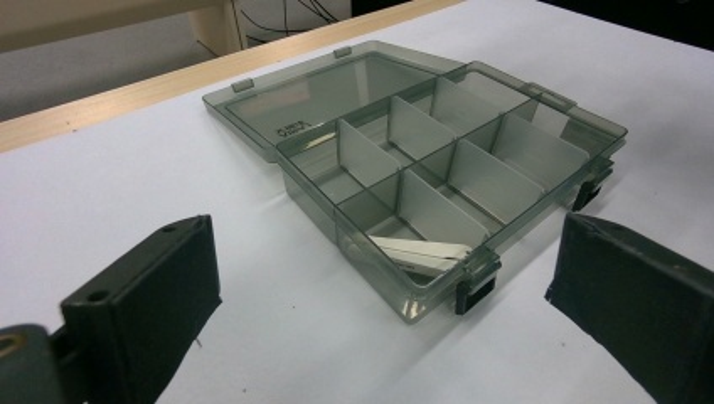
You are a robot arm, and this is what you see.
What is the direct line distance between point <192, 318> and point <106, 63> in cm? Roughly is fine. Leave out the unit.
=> 225
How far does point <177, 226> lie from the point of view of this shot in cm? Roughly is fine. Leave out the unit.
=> 9
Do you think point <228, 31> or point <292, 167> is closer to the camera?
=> point <292, 167>
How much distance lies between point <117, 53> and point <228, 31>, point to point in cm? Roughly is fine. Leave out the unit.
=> 75
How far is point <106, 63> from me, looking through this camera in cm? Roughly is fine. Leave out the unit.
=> 183
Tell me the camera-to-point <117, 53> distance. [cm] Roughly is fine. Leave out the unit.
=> 191
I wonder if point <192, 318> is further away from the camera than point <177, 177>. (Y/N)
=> N
